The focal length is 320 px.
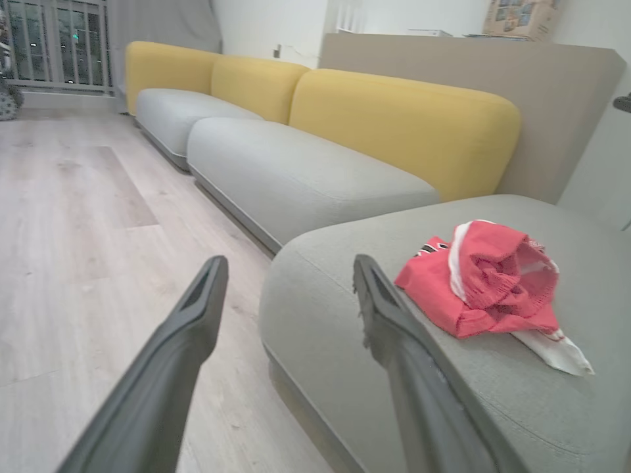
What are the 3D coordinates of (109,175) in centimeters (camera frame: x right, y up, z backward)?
(-104.5, 31.2, -154.9)

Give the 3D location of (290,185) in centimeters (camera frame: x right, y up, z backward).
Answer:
(-7.8, 15.8, -98.5)

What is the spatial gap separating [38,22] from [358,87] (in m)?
3.00

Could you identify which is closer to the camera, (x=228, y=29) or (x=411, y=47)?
(x=411, y=47)

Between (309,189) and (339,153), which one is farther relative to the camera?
(339,153)

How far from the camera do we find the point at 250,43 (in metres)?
2.58

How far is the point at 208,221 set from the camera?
131.3 cm

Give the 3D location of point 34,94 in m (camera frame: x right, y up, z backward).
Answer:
(-2.433, 1.233, -2.530)

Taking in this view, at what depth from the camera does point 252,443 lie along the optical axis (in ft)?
1.93

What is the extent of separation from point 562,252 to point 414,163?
647mm

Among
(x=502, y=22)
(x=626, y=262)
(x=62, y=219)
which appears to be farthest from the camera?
(x=502, y=22)

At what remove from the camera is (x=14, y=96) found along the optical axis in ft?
7.56

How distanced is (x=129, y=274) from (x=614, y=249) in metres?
1.34

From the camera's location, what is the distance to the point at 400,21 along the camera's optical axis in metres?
1.85

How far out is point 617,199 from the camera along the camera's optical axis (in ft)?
3.95

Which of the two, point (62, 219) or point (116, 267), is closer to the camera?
point (116, 267)

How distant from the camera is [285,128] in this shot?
1532 millimetres

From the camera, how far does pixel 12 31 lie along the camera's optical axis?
2.39 meters

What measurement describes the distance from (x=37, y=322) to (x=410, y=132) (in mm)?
1328

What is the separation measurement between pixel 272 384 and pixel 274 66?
6.011 ft

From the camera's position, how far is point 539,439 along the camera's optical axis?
1.130 feet

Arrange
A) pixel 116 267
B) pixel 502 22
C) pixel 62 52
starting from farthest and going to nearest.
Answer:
1. pixel 62 52
2. pixel 502 22
3. pixel 116 267

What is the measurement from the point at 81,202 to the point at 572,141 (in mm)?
1867
